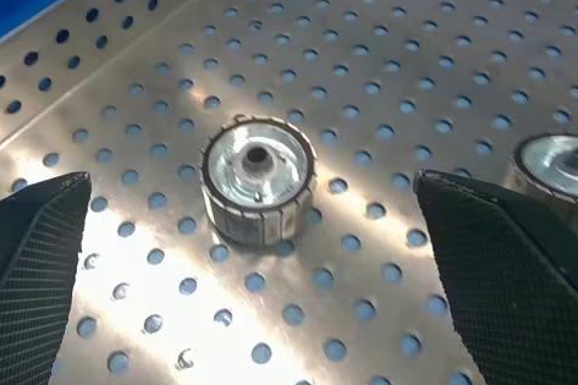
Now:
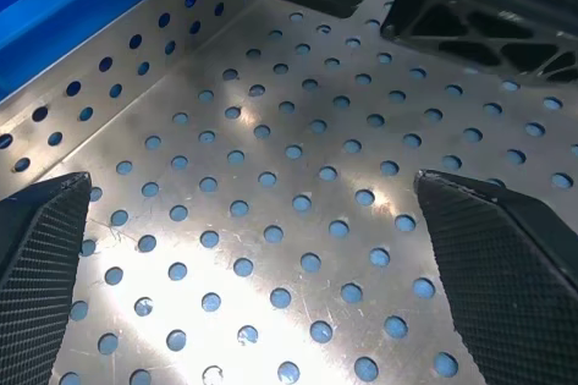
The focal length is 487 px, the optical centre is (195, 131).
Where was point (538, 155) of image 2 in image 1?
[444, 149]
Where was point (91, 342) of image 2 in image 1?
hidden
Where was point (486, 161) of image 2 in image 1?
[397, 154]
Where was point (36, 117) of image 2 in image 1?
out of view
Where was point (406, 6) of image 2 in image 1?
moved
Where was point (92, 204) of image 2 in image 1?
hidden
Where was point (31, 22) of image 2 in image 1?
out of view
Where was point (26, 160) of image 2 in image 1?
out of view
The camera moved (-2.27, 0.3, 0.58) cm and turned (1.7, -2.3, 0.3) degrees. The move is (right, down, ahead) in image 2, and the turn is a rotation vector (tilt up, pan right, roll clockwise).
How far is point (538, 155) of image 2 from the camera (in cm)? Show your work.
In image 1: (444, 149)
Lens distortion: small
Corrected for the turn = (444, 149) rotated by (-1.7, 2.3, -0.3) degrees = (470, 163)
Disparity in x = 470 - 538 = -68 px
Pixels from centre = 470 - 195 = 275 px
Depth = (focal length · move right - pixels from centre · move ahead) / disparity = (487 · (-2.27) - 275 · 0.58) / (-68) = (-1105.49 - 159.5) / (-68) = -1264.99 / (-68) = 18.6 cm
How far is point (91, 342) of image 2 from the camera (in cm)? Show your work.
In image 1: hidden, so can't triangulate
Depth by eye ≈ 15.9 cm
